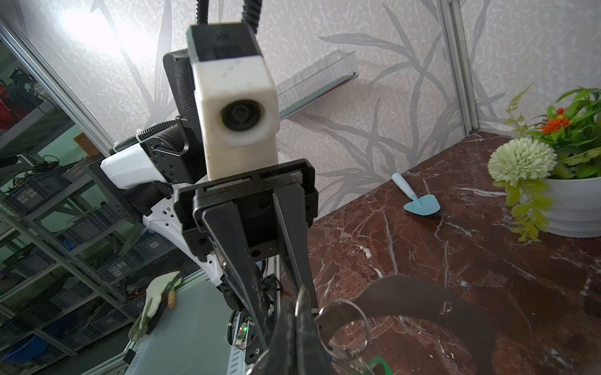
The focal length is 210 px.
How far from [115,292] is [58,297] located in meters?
0.559

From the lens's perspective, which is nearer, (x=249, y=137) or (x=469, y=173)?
(x=249, y=137)

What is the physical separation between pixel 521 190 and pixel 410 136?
46.5 centimetres

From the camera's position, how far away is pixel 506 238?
1.208 ft

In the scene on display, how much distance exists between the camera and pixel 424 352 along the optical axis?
30.4 centimetres

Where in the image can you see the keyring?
(343, 329)

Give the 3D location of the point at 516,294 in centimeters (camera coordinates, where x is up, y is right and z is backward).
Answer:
(-14.2, 32.1, -30.3)

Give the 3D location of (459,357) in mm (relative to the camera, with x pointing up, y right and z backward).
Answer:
(-211, 224, -282)

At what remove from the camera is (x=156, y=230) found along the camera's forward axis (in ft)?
1.323

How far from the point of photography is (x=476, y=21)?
0.543 metres

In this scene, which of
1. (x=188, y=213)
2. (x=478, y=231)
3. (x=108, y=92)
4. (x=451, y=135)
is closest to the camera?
(x=188, y=213)

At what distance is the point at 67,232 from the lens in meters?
2.023

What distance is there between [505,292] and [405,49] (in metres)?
0.613

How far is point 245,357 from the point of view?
43.4 centimetres

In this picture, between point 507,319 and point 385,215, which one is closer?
point 507,319

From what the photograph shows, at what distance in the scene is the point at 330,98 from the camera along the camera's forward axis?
0.658 meters

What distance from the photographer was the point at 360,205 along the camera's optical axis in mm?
656

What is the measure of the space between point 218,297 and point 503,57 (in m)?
0.978
